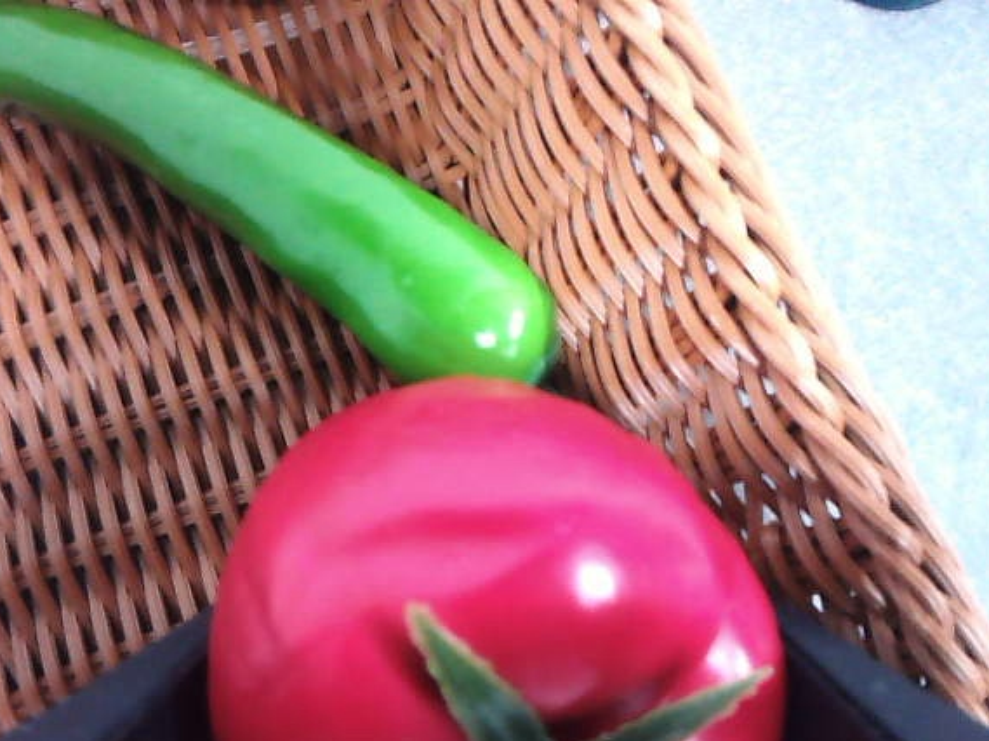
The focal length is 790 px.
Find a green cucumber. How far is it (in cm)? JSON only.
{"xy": [259, 192], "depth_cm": 13.6}
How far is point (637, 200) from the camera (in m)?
0.13
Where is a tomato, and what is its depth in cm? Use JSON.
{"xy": [494, 600], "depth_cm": 7.6}
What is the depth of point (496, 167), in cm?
15.5
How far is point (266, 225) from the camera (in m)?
0.14
